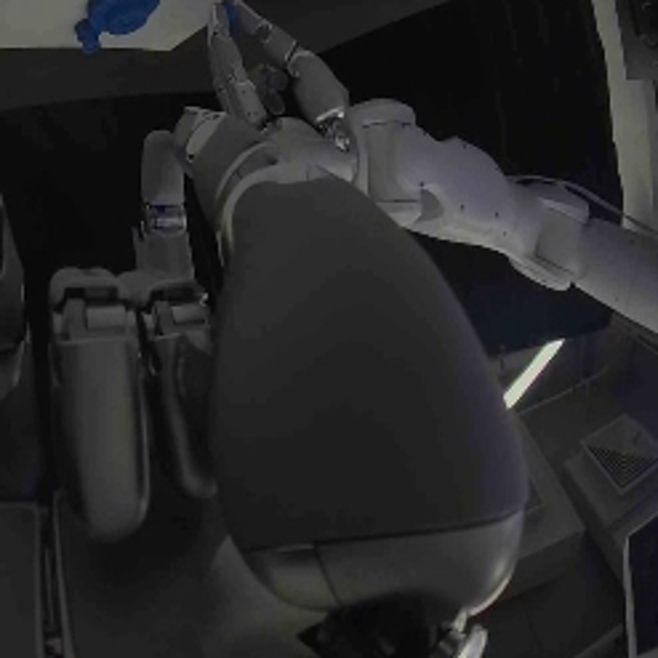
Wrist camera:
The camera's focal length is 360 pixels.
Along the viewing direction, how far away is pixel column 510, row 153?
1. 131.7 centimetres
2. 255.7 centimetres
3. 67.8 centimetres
1
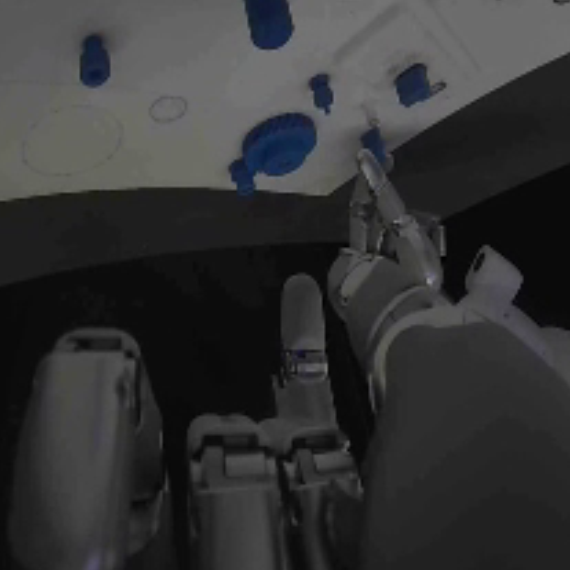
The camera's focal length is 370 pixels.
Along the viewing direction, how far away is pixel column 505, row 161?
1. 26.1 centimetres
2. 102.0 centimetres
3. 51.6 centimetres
3
